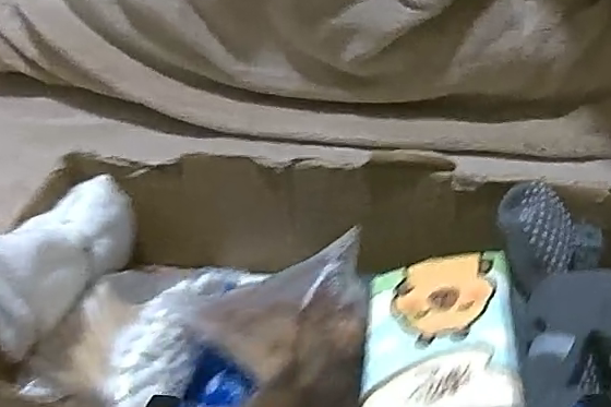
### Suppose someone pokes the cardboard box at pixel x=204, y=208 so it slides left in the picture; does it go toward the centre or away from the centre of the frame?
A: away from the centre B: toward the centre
A

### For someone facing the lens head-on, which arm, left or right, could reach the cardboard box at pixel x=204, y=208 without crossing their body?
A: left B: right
B

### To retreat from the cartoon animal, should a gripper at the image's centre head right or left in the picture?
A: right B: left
B

